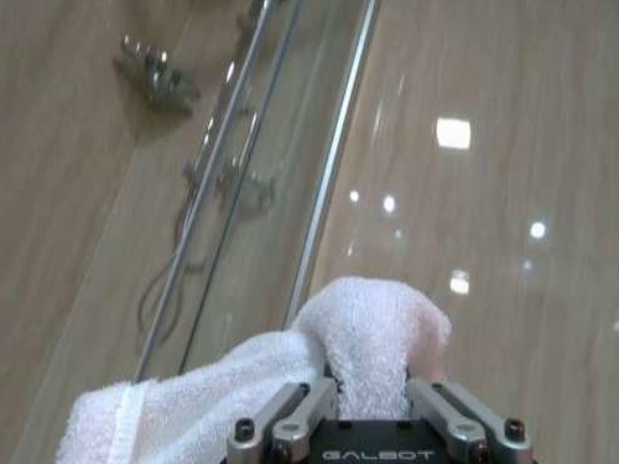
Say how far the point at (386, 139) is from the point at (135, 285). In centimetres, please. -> I'd say 95.6 centimetres.
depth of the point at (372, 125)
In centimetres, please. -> Roughly 136.6 centimetres from the viewpoint.
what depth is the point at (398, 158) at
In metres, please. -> I'd estimate 1.293 metres.
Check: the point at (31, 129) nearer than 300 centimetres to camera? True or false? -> True
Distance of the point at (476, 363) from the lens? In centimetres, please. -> 100.8 centimetres.
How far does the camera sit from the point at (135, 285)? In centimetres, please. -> About 146.8 centimetres.
